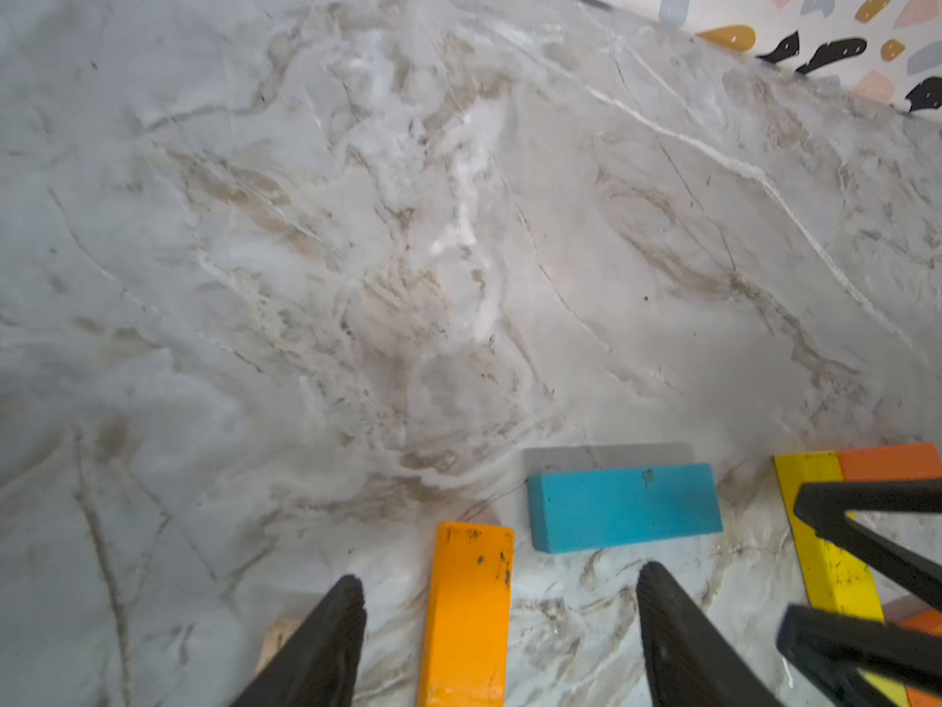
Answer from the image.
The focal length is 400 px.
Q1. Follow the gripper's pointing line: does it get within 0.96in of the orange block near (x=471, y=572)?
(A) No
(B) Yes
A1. A

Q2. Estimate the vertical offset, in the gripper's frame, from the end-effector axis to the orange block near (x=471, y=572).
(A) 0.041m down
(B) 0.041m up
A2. A

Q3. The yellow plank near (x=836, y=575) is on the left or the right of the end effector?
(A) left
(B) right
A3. B

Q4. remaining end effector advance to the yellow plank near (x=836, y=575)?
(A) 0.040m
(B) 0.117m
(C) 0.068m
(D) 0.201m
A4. C

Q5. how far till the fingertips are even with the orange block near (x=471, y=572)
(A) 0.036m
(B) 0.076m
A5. A

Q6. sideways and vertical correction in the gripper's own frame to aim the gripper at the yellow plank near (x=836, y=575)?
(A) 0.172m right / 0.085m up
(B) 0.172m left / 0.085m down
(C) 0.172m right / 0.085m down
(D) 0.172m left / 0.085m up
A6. C

